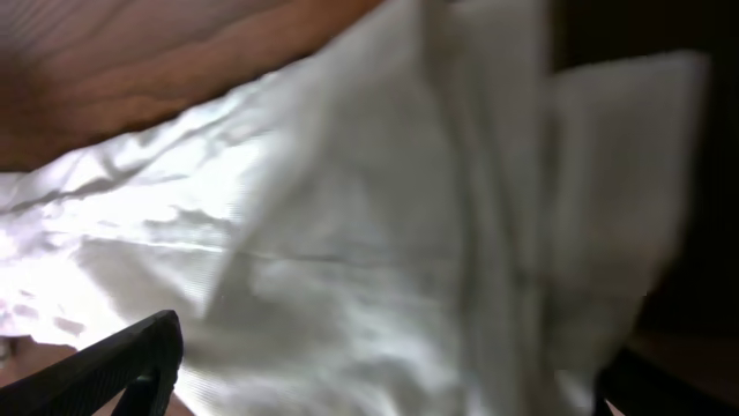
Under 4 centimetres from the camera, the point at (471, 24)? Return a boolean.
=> False
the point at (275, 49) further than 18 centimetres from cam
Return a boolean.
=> False
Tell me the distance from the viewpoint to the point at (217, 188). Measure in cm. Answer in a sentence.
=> From the lens, the point at (217, 188) is about 11.2 centimetres away.
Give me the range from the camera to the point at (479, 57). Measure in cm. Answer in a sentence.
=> The point at (479, 57) appears at a camera distance of 7.3 centimetres.
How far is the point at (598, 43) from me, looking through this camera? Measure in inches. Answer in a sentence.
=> In this image, the depth of the point at (598, 43) is roughly 3.1 inches.
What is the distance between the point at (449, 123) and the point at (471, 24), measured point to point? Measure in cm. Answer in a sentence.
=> The distance from the point at (449, 123) to the point at (471, 24) is 2.0 centimetres.
